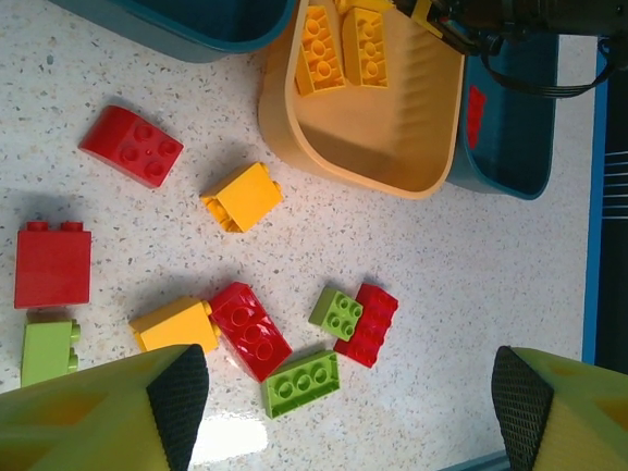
Width across the yellow block at (x=246, y=196), please. A rough figure will do.
5 cm

Which is at a greater distance from the camera, the lime green lego at (x=304, y=381) or the yellow block at (x=246, y=196)?
the lime green lego

